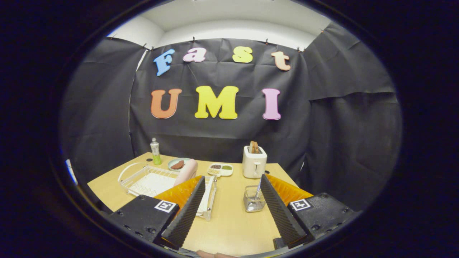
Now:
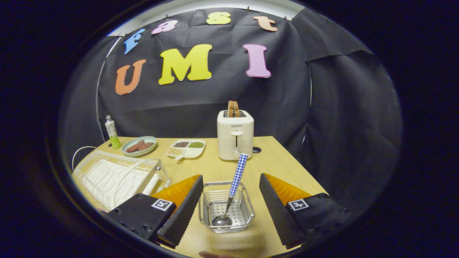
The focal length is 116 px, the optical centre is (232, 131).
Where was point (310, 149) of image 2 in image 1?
[306, 173]
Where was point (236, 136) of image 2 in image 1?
[256, 165]
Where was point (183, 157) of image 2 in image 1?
[221, 175]
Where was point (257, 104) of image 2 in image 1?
[269, 140]
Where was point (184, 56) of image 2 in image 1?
[216, 96]
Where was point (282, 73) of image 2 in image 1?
[289, 113]
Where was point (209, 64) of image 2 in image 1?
[236, 106]
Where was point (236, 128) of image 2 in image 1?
[257, 160]
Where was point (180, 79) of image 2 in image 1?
[213, 116]
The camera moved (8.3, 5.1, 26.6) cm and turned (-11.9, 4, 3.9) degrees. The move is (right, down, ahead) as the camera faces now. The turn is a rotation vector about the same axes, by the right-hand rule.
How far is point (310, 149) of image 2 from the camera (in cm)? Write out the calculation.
Match in image 1: (306, 173)
Lens distortion: too large to triangulate
Depth ~ 68.9 cm
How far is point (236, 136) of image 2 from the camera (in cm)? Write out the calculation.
Match in image 1: (256, 165)
Lens distortion: too large to triangulate
Depth ~ 33.7 cm
